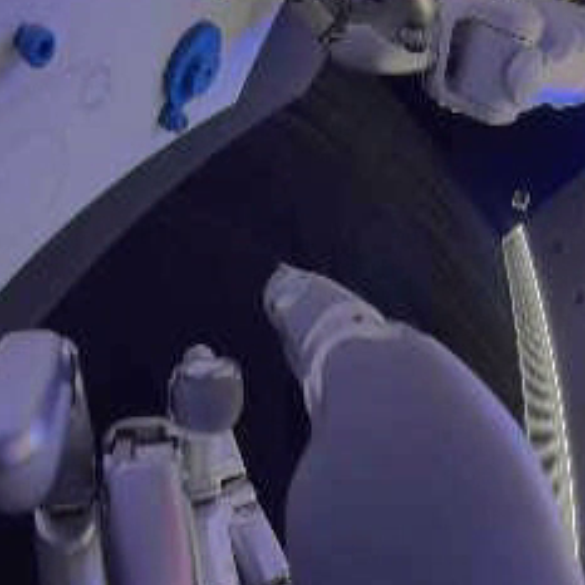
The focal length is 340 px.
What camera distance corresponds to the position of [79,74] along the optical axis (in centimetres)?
15.9

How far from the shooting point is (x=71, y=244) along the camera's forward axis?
28.3 centimetres

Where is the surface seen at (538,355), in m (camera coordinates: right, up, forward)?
(1.837, -0.274, 2.115)

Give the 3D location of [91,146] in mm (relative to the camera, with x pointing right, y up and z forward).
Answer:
(-136, 88, 210)

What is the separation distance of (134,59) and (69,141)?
2.29 inches

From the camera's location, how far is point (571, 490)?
53.65 inches

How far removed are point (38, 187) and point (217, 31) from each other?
162mm

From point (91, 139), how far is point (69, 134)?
0.025 metres

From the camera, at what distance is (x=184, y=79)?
254 mm

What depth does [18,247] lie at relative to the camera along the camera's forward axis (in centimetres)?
18.6

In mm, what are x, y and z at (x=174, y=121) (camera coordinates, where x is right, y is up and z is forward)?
(-99, 121, 276)

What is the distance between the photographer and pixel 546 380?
194.4cm

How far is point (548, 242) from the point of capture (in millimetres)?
2540

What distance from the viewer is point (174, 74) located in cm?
23.8

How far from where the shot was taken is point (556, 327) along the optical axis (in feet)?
6.787
